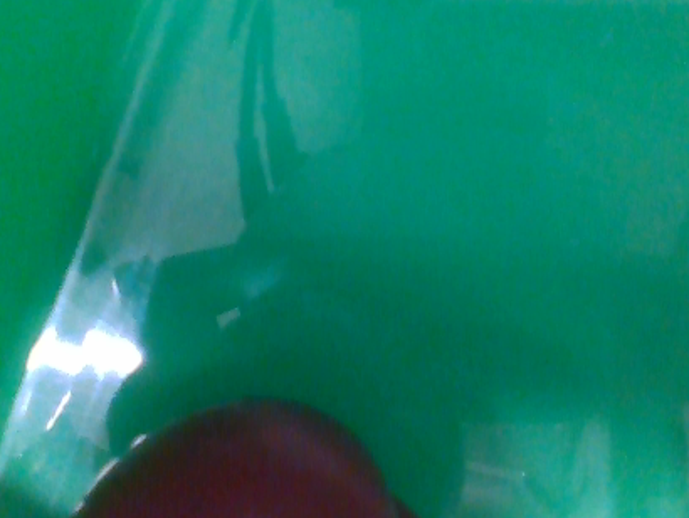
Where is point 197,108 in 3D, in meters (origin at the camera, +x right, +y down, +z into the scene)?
(-0.021, -0.022, 0.147)

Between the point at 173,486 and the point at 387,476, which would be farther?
the point at 387,476

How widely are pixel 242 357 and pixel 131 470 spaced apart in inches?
1.39

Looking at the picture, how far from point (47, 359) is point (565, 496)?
0.080 metres

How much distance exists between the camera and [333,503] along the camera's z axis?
116 millimetres

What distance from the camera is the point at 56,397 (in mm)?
159

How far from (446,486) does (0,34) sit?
90 mm

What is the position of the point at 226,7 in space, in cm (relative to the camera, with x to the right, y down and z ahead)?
(-1.7, -3.5, 14.4)

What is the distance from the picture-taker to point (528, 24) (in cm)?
14.0

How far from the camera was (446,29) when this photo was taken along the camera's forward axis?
0.464 feet

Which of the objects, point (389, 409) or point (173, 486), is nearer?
point (173, 486)

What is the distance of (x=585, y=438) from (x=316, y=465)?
1.97 inches

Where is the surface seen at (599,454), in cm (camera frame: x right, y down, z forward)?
(3.7, 2.8, 15.2)

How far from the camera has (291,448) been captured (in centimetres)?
12.0

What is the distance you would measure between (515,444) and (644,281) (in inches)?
1.20

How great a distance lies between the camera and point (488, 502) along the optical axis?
6.11 inches

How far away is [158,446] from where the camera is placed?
0.405 feet

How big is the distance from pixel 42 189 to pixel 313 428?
0.050 m

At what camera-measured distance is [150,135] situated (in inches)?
5.85

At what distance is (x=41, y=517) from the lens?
16.4cm

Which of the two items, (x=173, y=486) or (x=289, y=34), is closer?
(x=173, y=486)
